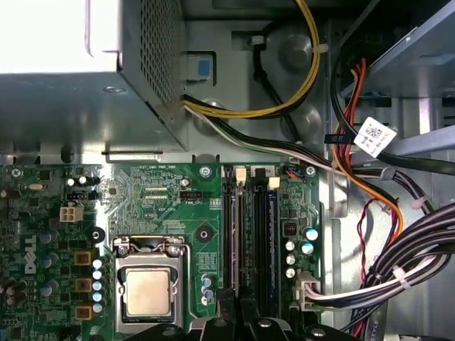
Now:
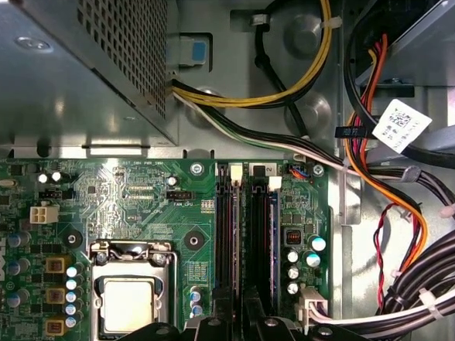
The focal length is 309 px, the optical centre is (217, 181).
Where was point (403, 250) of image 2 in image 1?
[384, 237]
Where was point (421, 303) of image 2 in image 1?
[394, 277]
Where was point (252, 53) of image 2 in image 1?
[251, 69]
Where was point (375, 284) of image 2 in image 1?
[361, 268]
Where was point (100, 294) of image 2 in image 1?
[122, 283]
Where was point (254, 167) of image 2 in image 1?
[256, 169]
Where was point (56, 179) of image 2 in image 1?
[82, 182]
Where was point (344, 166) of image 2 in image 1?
[332, 167]
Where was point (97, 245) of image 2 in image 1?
[119, 240]
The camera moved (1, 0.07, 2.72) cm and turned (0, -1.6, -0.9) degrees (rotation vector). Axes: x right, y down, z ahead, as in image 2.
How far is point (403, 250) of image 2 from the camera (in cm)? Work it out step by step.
In image 1: (384, 237)
Lens distortion: small
With the camera's turn undone = (384, 237) rotated by (0, 1.6, 0.9) degrees = (394, 241)
Parallax in x = 394 - 403 = -9 px, too small to triangulate
Depth ~ 19.4 cm
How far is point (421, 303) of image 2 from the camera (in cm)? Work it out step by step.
In image 1: (394, 277)
Lens distortion: small
With the camera's turn undone = (394, 277) rotated by (0, 1.6, 0.9) degrees = (404, 281)
Parallax in y = 281 - 303 = -22 px
Pixels from centre = 281 - 181 = 100 px
Depth = (focal length * move down - pixels from centre * move ahead) / parallax = (309 * 0.07 - 100 * 2.72) / (-22) = (21.63 - 272) / (-22) = -250.37 / (-22) = 11.4 cm
